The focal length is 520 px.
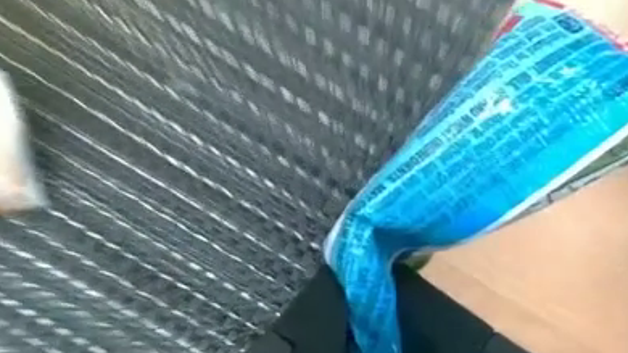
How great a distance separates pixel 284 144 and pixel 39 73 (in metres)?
0.062

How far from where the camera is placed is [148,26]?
12.6 cm

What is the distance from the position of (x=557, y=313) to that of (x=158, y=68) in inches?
4.77

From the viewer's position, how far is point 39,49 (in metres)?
0.126

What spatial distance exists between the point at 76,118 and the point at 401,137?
3.18 inches

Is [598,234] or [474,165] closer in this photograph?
[474,165]

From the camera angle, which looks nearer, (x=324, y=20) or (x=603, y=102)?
(x=603, y=102)

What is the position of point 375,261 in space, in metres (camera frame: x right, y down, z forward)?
(0.011, 0.015, 0.088)

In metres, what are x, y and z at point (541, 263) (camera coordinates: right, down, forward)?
(0.060, 0.023, 0.135)

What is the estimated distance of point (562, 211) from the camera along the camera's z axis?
0.435 ft

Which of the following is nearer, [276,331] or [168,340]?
[276,331]

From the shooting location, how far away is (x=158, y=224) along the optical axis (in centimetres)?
13.4

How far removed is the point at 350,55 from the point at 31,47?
7.7 centimetres

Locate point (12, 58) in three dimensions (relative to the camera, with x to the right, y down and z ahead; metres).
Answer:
(-0.073, -0.028, 0.127)

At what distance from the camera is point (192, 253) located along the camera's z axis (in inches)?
5.31

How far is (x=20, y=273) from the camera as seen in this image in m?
0.136

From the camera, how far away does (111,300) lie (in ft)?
0.450

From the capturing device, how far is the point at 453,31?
126 millimetres

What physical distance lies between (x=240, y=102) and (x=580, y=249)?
9.5cm

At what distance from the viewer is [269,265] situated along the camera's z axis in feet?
0.444
